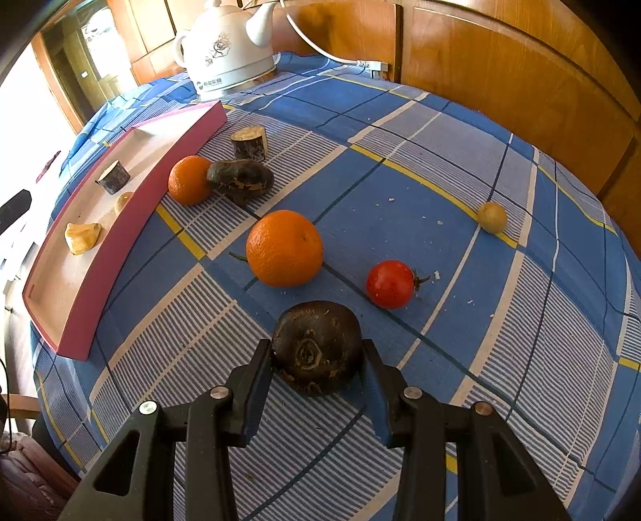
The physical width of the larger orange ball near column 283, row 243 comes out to four centimetres.
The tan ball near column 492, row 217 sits fourteen centimetres from the camera.
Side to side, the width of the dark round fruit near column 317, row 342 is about four centimetres.
